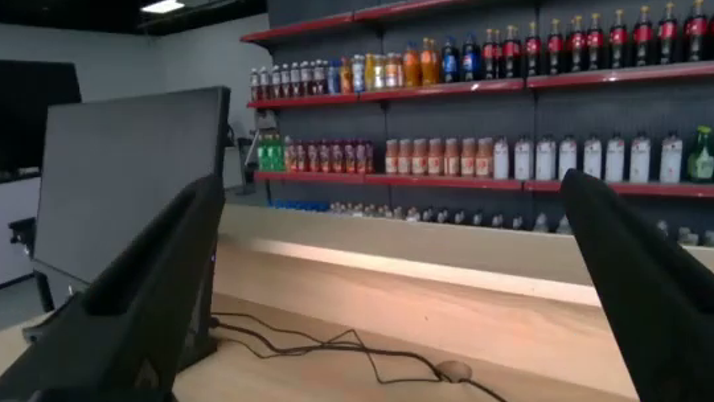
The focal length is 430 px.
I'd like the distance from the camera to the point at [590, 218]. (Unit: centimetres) 11.1 centimetres.
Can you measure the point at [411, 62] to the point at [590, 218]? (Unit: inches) 75.1 inches.
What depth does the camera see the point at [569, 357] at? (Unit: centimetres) 46.0 centimetres.
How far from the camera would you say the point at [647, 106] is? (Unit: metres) 1.652 metres.
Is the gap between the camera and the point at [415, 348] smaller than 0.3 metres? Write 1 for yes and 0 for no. 0
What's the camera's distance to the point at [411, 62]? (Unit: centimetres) 190.8 centimetres.
